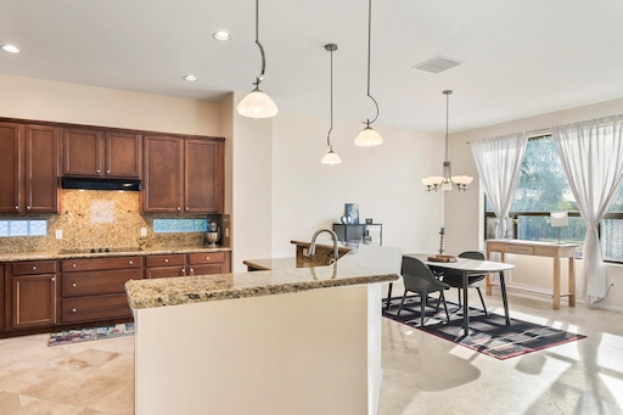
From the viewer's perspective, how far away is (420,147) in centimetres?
760

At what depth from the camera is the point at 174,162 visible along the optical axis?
196 inches

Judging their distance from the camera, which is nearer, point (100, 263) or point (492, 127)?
point (100, 263)

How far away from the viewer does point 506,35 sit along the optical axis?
345cm

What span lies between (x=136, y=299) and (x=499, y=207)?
6715 millimetres

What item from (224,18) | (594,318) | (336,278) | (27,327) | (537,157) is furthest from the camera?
(537,157)

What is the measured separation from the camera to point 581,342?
422cm

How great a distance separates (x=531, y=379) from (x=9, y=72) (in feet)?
19.6

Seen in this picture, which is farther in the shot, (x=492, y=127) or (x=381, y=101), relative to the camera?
(x=492, y=127)

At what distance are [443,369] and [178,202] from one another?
3.60 m

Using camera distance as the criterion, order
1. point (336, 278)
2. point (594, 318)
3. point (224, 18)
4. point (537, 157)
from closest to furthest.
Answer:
1. point (336, 278)
2. point (224, 18)
3. point (594, 318)
4. point (537, 157)

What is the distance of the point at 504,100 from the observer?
18.1ft

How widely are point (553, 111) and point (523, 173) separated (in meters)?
1.06

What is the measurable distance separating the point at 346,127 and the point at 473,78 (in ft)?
7.97

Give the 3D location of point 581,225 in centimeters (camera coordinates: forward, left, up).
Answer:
(600, -396, -27)

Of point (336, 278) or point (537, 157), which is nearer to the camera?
point (336, 278)

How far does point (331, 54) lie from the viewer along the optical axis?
3771 millimetres

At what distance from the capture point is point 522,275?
6642 mm

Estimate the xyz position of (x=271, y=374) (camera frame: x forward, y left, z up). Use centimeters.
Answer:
(171, 18, -74)

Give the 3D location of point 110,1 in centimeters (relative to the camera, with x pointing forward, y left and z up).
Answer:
(271, 147, 150)

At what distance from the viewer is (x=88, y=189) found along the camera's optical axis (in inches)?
174

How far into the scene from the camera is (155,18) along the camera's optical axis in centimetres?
298

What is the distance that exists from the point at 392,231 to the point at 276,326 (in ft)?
18.9
